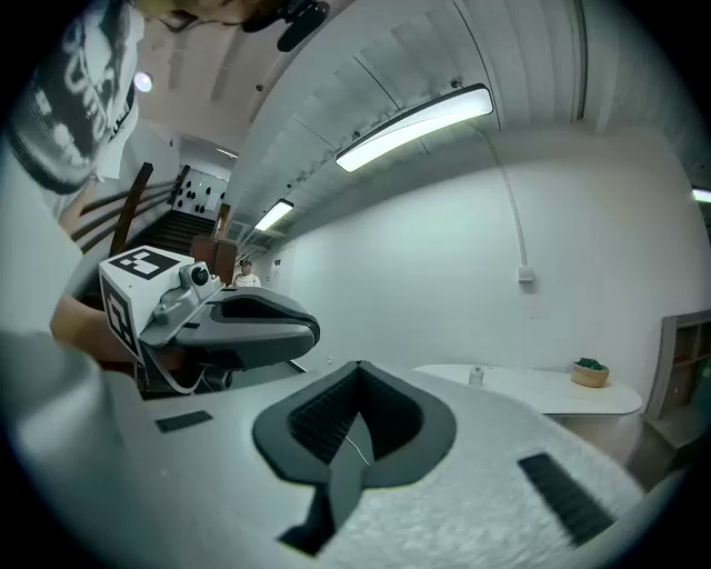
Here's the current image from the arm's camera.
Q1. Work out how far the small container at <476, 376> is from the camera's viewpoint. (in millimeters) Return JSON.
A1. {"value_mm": 637}

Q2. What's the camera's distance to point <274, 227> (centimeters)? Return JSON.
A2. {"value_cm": 350.2}

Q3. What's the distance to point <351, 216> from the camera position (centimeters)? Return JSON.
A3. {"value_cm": 203.7}

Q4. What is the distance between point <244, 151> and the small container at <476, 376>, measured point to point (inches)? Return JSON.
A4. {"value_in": 95.2}

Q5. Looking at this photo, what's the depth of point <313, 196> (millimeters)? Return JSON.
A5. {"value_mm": 2418}

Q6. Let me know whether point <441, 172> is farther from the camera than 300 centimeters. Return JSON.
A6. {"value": false}

